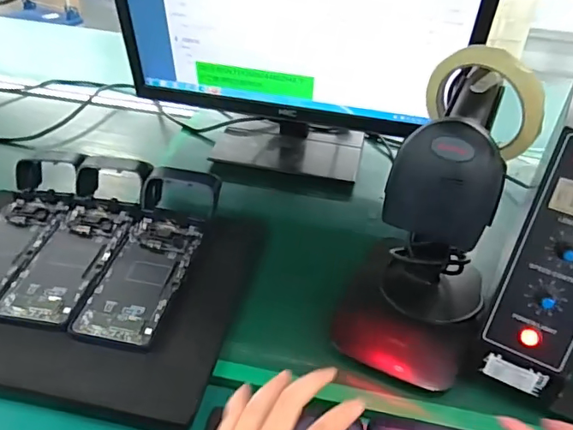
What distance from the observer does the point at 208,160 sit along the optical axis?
71.0 cm

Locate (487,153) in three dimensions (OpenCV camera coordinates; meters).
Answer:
(0.125, -0.038, 0.304)

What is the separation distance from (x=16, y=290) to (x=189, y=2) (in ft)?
1.24

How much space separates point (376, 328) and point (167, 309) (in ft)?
0.65

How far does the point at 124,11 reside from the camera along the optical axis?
62.8cm

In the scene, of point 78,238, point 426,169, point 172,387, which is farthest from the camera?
point 78,238

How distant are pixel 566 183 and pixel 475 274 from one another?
18.1 centimetres

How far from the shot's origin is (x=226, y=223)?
22.13 inches

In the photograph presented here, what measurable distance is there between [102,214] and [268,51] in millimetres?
286

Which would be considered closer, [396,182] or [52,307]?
[396,182]

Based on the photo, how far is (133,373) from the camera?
1.372ft

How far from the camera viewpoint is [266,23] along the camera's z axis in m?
0.60

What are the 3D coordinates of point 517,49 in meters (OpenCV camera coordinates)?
(0.644, -0.461, 1.360)

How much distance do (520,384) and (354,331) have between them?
146mm

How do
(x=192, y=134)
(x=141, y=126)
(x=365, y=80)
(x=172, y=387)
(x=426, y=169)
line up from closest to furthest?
(x=426, y=169) → (x=172, y=387) → (x=365, y=80) → (x=192, y=134) → (x=141, y=126)

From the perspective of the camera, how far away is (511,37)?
1.33 metres

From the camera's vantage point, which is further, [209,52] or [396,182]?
[209,52]

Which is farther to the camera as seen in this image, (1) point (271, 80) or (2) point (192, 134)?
(2) point (192, 134)

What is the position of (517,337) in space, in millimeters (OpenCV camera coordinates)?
(185, 98, 395)

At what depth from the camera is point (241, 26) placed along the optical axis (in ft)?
2.00

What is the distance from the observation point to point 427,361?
1.473 feet

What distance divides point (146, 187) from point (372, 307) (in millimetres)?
286

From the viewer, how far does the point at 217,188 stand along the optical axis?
571 mm
